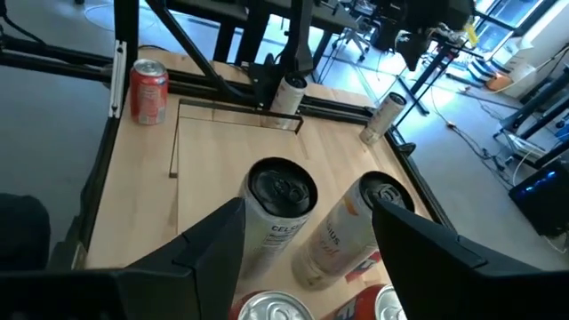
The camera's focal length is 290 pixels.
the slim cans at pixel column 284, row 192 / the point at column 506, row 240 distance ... 279 centimetres
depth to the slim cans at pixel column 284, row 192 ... 21 centimetres
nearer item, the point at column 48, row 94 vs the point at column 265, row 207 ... the point at column 265, row 207
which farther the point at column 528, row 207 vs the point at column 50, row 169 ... the point at column 528, row 207
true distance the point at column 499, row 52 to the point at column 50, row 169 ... 643 centimetres
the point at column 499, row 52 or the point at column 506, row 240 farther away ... the point at column 499, row 52
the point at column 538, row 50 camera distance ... 484 centimetres
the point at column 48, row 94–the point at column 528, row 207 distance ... 383 centimetres
